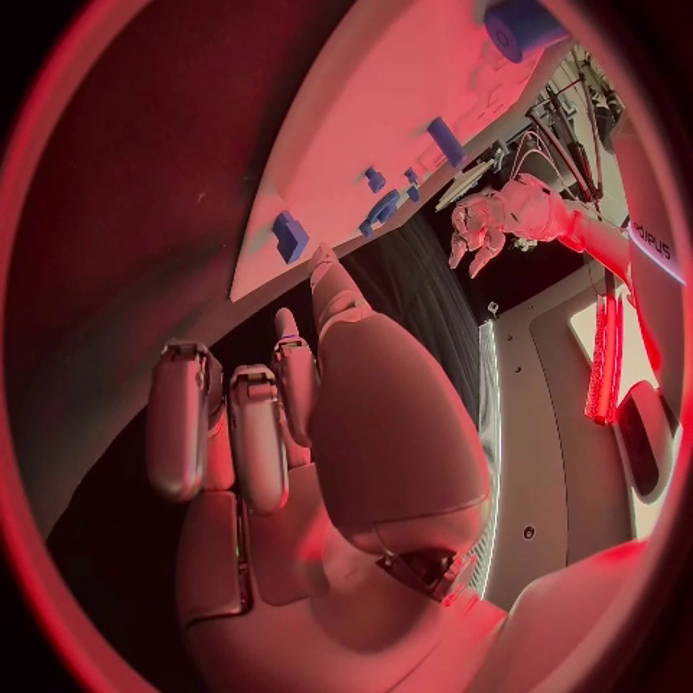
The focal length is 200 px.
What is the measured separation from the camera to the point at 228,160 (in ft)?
0.216

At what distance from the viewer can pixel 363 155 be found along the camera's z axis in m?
0.109

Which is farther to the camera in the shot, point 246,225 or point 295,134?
point 246,225

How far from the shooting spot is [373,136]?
95 mm

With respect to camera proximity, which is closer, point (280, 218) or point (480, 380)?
point (280, 218)

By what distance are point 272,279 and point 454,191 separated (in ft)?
5.688

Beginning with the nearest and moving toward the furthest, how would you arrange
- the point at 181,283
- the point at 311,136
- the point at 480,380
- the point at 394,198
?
the point at 311,136, the point at 181,283, the point at 394,198, the point at 480,380

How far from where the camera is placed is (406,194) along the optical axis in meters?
0.319

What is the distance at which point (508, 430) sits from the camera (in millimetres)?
1329

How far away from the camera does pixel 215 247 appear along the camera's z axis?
0.107 metres

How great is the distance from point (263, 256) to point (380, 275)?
0.869m

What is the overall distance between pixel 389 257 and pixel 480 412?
1.502 m

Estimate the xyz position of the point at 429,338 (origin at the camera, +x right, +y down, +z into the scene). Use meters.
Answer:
(0.551, -0.038, 1.146)

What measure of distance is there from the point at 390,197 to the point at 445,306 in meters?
1.656

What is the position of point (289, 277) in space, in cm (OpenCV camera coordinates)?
(-7.5, -7.9, 27.0)

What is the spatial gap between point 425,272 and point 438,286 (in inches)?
10.86

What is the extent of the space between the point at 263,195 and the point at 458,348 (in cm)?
183.5

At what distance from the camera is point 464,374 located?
149.4 centimetres

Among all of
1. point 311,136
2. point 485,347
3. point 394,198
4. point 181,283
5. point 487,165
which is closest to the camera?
point 311,136

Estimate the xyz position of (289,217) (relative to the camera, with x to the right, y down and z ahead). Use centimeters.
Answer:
(-3.8, -7.5, 12.7)

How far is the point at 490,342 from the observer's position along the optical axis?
236.5 centimetres

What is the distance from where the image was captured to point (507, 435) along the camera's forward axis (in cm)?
131.5

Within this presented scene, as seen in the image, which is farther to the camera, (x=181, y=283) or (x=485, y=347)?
(x=485, y=347)
